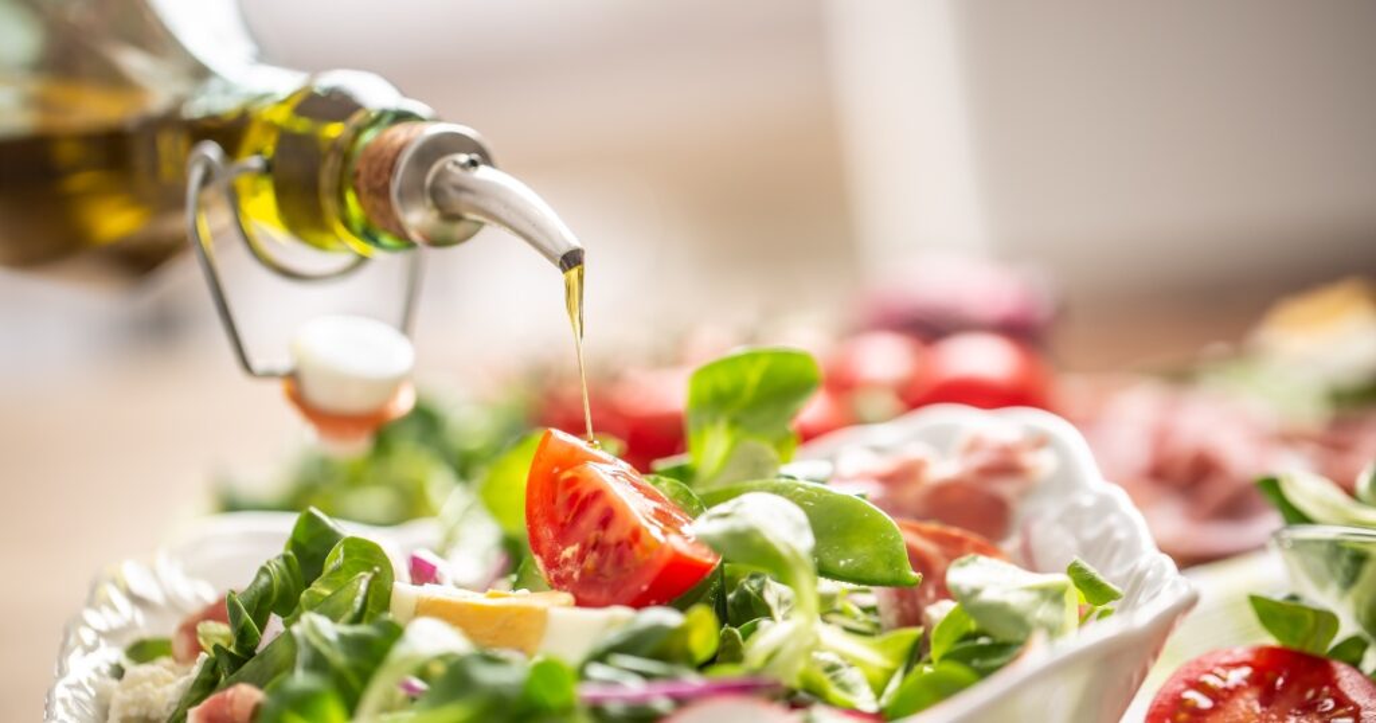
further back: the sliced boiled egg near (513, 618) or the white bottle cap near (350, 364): The white bottle cap
